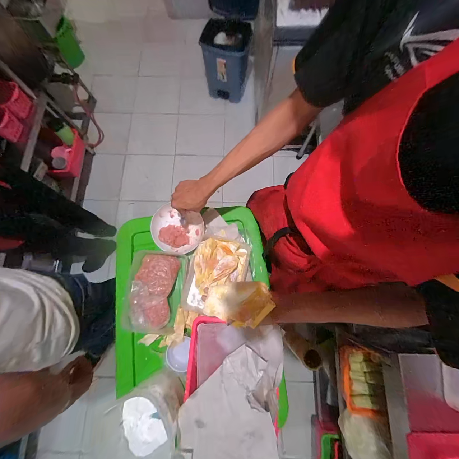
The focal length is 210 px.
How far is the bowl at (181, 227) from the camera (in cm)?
70.3
